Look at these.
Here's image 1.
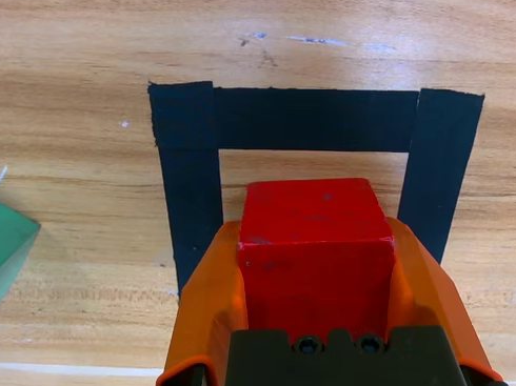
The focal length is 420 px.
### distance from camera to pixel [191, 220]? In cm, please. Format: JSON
{"estimate_cm": 15.2}

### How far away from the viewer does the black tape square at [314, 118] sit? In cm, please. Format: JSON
{"estimate_cm": 13.1}

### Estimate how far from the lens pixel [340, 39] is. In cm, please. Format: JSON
{"estimate_cm": 11.9}

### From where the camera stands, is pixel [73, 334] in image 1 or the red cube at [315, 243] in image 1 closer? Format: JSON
{"estimate": "red cube at [315, 243] in image 1"}

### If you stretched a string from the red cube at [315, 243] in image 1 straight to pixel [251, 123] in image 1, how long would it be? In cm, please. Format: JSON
{"estimate_cm": 4.7}

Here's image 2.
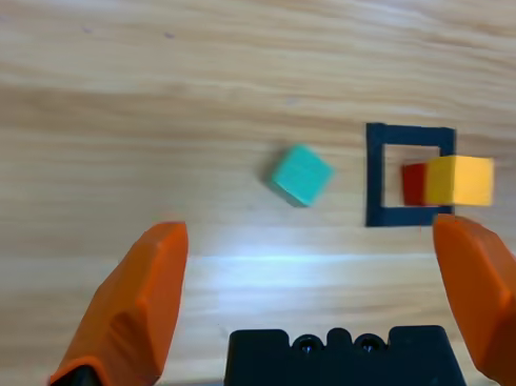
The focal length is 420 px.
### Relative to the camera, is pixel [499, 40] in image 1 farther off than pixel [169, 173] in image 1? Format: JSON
{"estimate": false}

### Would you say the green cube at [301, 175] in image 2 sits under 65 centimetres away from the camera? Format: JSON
{"estimate": true}

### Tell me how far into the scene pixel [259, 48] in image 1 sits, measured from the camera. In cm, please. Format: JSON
{"estimate_cm": 12.2}

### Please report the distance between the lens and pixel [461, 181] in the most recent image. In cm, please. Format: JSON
{"estimate_cm": 33.2}

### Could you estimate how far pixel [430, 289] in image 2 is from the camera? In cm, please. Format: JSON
{"estimate_cm": 41.0}

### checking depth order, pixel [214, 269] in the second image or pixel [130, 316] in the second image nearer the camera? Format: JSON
{"estimate": "pixel [130, 316] in the second image"}

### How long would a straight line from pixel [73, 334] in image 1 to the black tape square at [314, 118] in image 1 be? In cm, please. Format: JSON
{"estimate_cm": 14.1}

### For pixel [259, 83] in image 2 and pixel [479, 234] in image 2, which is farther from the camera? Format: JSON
{"estimate": "pixel [259, 83] in image 2"}

